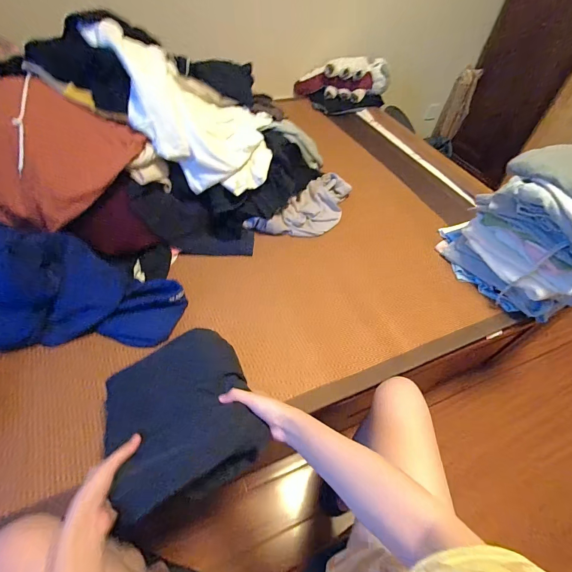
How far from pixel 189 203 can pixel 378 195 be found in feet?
3.04

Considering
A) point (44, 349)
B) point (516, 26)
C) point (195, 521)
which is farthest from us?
point (516, 26)

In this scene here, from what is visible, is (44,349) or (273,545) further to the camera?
(273,545)

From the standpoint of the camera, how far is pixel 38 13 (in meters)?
1.31

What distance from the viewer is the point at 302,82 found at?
1656 millimetres

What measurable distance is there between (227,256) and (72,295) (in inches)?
15.26

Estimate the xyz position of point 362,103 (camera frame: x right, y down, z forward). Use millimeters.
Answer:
(380, -898, 1571)

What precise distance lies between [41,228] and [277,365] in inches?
23.56

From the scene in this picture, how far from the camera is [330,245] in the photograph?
3.150 feet

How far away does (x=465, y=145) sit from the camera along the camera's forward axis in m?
2.19

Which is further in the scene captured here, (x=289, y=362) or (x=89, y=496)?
(x=289, y=362)

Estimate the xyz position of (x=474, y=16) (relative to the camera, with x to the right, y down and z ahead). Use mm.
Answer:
(1106, -1575, 1865)

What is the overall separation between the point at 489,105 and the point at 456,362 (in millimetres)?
1744

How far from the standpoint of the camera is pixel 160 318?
0.73 meters

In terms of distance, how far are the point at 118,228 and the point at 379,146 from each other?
3.985 feet

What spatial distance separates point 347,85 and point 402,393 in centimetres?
152.0

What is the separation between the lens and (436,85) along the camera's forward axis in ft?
6.96

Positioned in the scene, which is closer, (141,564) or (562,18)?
(141,564)

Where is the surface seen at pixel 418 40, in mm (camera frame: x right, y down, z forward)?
(838, -1547, 2011)

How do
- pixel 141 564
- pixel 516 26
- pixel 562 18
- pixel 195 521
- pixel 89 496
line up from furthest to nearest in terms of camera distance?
1. pixel 516 26
2. pixel 562 18
3. pixel 195 521
4. pixel 141 564
5. pixel 89 496

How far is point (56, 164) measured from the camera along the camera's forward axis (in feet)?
2.28

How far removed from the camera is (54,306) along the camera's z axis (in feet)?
2.28

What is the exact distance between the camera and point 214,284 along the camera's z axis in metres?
0.85
